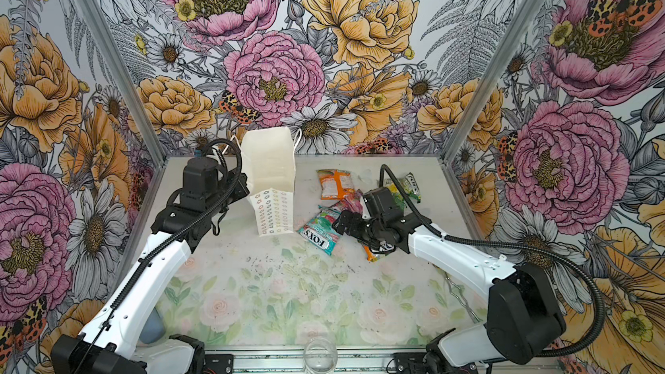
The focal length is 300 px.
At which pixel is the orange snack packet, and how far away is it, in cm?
(335, 183), 110.8 cm
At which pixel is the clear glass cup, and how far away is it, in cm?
(320, 352), 78.6 cm
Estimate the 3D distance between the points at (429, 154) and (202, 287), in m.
1.031
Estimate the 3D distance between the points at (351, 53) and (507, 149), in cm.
57.3
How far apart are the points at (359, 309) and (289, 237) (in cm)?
29.8
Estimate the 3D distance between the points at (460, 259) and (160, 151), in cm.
113.0
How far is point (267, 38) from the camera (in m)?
0.912
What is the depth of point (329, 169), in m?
1.172
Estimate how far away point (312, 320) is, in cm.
84.0
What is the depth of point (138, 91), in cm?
104.0
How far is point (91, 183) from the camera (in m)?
0.855
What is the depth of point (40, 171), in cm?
67.9
